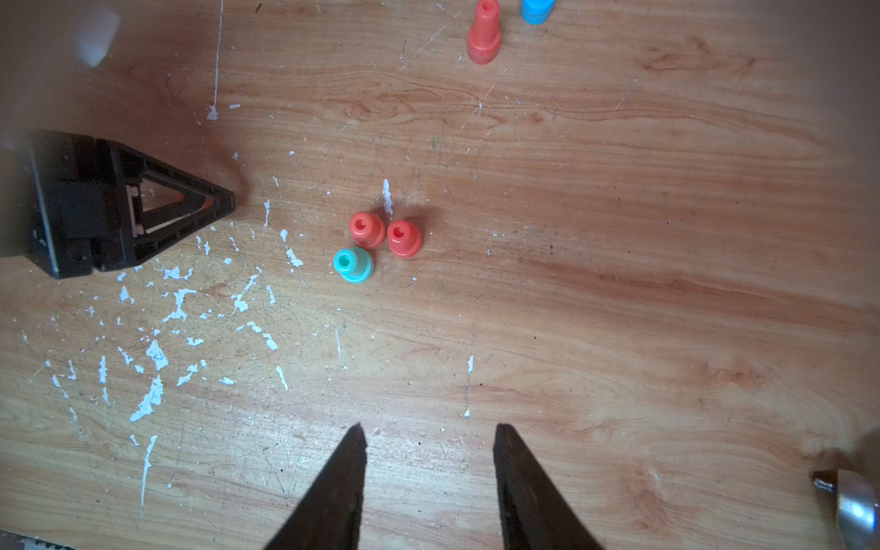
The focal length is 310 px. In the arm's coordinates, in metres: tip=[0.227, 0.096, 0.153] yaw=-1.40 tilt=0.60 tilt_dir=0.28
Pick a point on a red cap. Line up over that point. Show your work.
Red cap: at (404, 235)
Going straight down, the gripper lands at: (446, 365)
Gap right in the picture ≈ -0.029 m
Gap up in the picture ≈ 0.087 m
Picture right, in the arm's axes = (cos(yaw), sin(yaw)) = (cos(-1.40), sin(-1.40)) = (0.170, -0.985)
Picture up, in the arm's axes = (-sin(yaw), cos(yaw)) = (0.985, 0.170)
Move = gap right · picture right + gap up · picture up = -0.029 · (0.170, -0.985) + 0.087 · (0.985, 0.170) = (0.081, 0.043) m
Target = tip + move = (0.227, 0.096) + (0.081, 0.043) = (0.308, 0.139) m
Distance to move = √(0.081² + 0.043²) = 0.092 m
Lined up before moving (within 0.02 m)? 0.092 ≥ 0.02, so no
